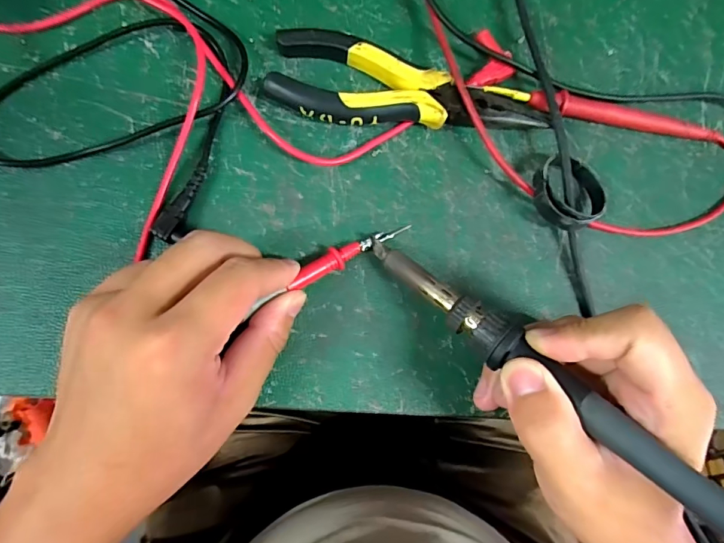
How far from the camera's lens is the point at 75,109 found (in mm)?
238

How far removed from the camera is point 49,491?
179mm

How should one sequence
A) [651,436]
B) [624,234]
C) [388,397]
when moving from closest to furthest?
[651,436] → [388,397] → [624,234]

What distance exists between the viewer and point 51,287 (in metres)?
0.224

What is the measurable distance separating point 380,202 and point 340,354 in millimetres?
86

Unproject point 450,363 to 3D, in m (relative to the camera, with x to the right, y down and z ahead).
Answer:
(0.048, 0.050, 0.242)

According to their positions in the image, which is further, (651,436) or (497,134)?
(497,134)

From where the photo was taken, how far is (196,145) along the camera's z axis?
0.242 m

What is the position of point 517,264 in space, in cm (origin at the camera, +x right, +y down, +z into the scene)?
(8.9, -0.4, 25.3)

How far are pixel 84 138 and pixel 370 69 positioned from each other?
158mm

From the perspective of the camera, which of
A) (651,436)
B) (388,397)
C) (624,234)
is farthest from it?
(624,234)

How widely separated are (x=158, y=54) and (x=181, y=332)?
6.77 inches

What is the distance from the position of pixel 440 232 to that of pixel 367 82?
97 mm

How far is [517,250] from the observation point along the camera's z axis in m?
0.253

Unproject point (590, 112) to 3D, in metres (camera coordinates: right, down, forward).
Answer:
(0.131, -0.092, 0.256)

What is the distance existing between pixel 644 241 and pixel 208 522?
0.390 metres

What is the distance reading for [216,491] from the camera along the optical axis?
37.7 cm

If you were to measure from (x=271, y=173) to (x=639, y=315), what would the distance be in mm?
186

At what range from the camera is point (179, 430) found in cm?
17.1

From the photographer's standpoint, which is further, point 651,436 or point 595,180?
point 595,180

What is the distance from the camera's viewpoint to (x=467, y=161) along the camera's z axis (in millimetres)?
258

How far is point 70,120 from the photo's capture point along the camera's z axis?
236mm

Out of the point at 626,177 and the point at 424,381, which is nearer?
the point at 424,381
